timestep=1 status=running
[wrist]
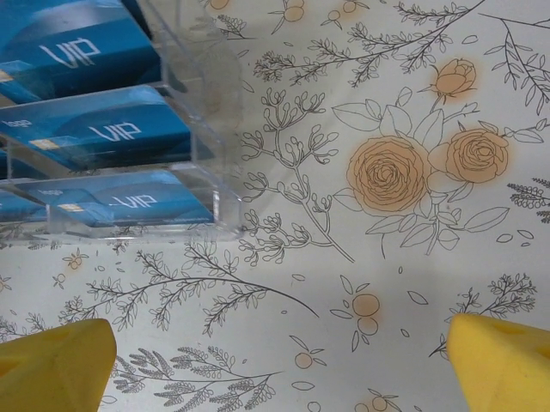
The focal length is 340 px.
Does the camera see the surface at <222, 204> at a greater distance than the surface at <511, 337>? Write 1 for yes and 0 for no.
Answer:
1
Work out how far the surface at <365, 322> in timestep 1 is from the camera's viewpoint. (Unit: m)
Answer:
about 0.162 metres
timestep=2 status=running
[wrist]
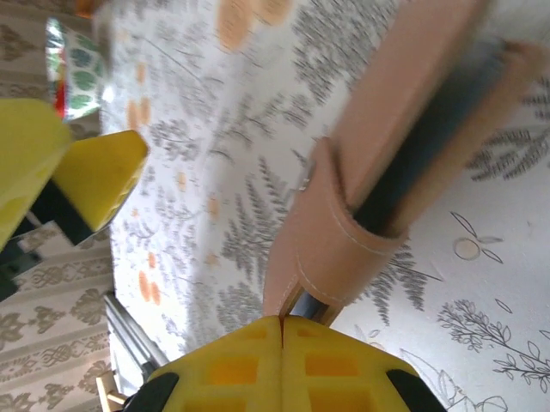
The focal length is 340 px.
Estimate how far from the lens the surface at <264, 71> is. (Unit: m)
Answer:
about 0.194 metres
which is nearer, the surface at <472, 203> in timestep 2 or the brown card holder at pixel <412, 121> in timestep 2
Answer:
the brown card holder at pixel <412, 121> in timestep 2
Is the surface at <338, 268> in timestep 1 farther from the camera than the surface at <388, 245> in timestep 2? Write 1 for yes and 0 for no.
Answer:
1
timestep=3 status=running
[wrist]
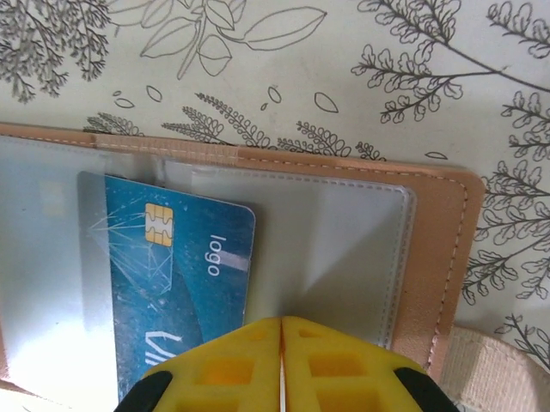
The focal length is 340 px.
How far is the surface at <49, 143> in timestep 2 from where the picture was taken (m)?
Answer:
about 0.095 metres
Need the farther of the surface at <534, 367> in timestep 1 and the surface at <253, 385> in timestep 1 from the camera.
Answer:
the surface at <253, 385> in timestep 1
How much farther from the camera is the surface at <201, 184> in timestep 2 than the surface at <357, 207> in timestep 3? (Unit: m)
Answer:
0.183 metres
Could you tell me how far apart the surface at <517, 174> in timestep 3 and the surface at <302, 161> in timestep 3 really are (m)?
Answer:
about 0.050 metres
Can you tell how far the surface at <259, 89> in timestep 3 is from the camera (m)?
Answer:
about 0.086 metres
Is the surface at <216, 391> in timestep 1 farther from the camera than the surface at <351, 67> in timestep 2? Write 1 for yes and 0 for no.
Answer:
1
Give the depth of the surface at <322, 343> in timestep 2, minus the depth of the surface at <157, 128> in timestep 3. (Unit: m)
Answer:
-0.022 metres
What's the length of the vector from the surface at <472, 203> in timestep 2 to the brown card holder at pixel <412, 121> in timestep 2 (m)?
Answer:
about 0.071 metres
